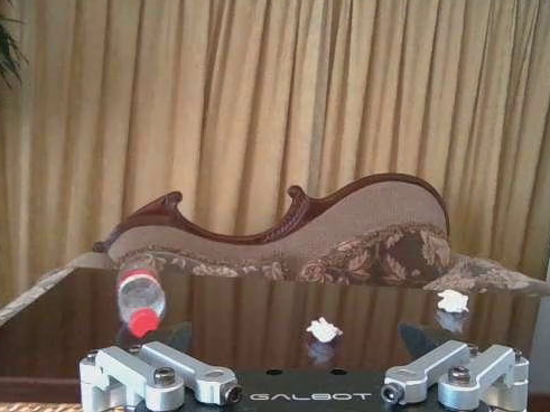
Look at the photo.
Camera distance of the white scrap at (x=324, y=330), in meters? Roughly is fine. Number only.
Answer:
0.60
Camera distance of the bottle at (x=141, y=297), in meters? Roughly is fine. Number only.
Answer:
0.58
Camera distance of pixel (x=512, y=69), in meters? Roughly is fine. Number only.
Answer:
2.80
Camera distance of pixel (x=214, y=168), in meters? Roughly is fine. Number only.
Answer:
2.56
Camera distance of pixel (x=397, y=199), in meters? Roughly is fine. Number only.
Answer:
2.12
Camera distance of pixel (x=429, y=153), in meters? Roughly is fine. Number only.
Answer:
2.75
